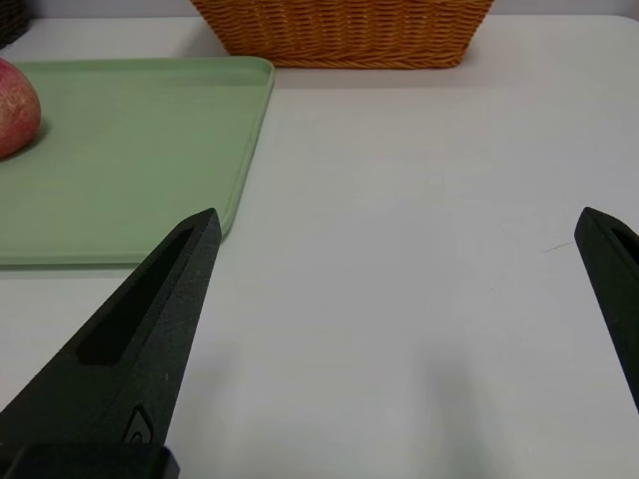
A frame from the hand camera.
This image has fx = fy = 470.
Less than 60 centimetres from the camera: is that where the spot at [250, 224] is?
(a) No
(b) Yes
b
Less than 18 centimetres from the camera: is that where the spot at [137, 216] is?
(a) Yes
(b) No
b
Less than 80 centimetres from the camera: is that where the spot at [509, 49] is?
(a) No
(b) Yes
b
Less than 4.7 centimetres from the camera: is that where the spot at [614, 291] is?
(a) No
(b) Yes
a
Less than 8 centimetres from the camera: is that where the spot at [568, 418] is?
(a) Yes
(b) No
b
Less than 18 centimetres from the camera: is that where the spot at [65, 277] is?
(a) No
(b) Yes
a
